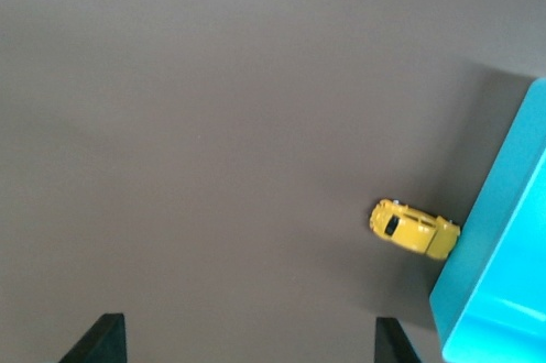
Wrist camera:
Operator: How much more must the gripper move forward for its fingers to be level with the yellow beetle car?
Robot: 32.5 cm.
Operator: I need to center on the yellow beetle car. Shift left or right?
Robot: Right.
